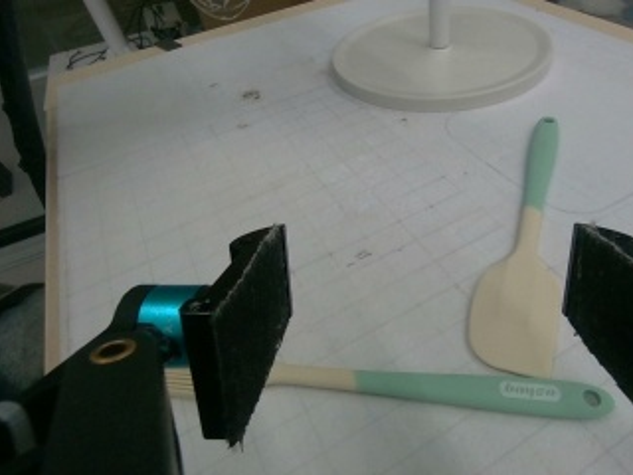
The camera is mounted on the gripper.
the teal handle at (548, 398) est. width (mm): 13
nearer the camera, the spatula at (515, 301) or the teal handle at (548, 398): teal handle
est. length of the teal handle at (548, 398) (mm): 104
